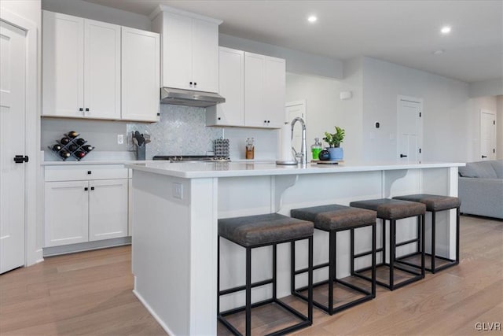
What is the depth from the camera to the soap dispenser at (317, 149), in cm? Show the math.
Opposite edges: (316, 137), (317, 160)
True span parallel to the image plane ≈ 20.5 cm
Span in pixels = √((317 − 316)² + (160 − 137)²) = 23 px
Focal length ≈ 350 px
Depth = focal length × true span / span in pixels = 350 × 20.5 / 23 = 312.0 cm
